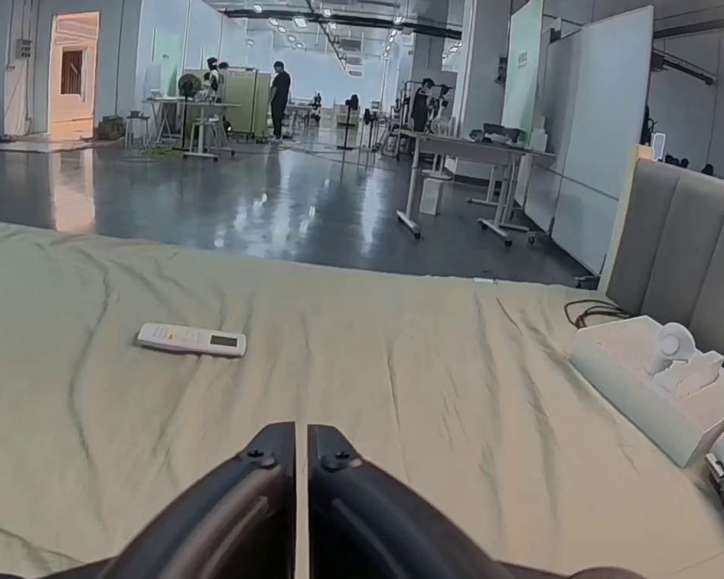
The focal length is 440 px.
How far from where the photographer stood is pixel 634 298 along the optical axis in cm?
91.2

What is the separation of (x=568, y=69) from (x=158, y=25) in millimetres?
6119

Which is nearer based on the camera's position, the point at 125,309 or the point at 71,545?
the point at 71,545

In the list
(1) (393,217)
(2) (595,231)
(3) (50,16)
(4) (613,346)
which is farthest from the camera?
(3) (50,16)

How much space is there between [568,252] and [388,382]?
3.045 meters

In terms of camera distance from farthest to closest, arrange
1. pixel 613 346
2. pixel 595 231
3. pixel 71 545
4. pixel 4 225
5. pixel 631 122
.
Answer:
1. pixel 595 231
2. pixel 631 122
3. pixel 4 225
4. pixel 613 346
5. pixel 71 545

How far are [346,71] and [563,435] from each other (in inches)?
271.11

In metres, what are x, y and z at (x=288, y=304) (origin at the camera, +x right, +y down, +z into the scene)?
(-0.132, 0.027, 0.777)

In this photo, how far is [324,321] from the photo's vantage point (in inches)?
29.21

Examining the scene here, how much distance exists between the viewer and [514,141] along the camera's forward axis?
3368 mm

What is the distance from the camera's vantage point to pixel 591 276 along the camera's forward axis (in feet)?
9.362

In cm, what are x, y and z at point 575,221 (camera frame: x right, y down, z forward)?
(165.0, -48.1, 308.9)

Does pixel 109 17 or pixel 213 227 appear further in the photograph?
pixel 109 17

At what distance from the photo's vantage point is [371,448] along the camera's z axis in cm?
47.7

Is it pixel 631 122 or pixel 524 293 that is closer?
pixel 524 293

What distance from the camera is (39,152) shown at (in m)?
4.606

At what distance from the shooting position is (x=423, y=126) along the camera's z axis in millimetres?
6389

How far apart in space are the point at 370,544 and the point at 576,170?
358.9 cm

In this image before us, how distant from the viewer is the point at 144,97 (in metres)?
5.817

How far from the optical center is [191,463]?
402 mm

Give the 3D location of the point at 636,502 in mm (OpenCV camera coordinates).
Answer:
(329, 254, 418)

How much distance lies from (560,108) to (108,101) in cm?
650.5

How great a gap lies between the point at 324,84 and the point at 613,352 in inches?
265.65
